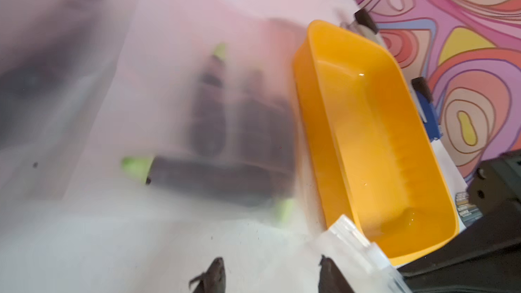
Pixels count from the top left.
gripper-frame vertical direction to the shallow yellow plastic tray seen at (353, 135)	down
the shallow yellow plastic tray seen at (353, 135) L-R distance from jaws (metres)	right 0.153
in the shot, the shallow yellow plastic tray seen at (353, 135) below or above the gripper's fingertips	above
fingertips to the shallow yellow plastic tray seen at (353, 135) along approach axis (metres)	0.329
